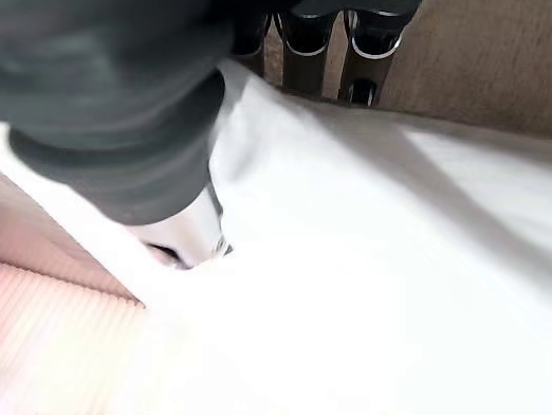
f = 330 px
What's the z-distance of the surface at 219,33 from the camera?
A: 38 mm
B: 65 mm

B: 65 mm

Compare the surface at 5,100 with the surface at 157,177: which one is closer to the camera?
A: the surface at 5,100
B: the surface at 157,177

A: the surface at 5,100

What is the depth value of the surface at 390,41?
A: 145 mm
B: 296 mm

A: 145 mm

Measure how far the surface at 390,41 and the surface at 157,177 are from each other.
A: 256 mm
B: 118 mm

B: 118 mm

